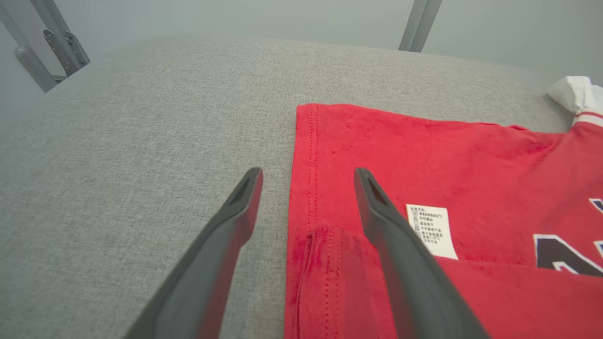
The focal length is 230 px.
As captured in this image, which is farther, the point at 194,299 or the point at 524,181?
the point at 524,181

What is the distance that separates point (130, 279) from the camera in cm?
11.7

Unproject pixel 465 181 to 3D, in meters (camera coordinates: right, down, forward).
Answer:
(0.117, 0.015, 0.164)

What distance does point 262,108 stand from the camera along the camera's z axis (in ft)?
0.695

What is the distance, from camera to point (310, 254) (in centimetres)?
12.3

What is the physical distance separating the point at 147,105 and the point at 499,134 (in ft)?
1.025

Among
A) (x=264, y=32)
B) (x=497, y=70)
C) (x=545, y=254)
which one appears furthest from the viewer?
(x=264, y=32)

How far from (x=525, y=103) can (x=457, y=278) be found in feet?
0.788

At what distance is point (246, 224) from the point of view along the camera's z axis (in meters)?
0.082

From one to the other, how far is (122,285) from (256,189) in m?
0.096

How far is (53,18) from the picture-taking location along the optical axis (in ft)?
1.984

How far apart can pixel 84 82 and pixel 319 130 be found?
277mm

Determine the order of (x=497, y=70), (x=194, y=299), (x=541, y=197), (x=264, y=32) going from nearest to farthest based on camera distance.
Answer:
(x=194, y=299) → (x=541, y=197) → (x=497, y=70) → (x=264, y=32)

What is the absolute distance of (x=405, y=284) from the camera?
0.063 m

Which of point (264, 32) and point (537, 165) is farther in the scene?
point (264, 32)

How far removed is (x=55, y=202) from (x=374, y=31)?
0.685 metres

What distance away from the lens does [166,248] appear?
0.421ft

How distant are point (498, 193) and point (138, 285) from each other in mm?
231

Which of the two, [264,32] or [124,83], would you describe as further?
[264,32]

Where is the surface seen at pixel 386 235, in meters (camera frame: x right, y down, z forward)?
(0.027, 0.025, 0.075)

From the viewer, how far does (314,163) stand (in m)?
0.167

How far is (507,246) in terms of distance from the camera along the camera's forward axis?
5.26 inches

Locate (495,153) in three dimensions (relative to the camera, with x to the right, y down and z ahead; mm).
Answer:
(156, -5, 183)
